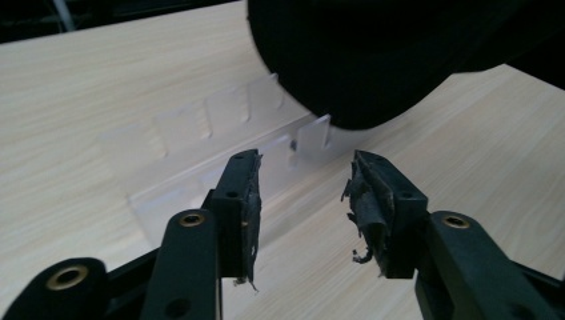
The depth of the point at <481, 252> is 5.9 cm.
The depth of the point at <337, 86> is 22.0 cm.
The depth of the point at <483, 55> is 17.1 cm.
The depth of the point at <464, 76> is 42.2 cm.
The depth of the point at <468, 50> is 15.8 cm.
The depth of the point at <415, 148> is 30.7 cm.
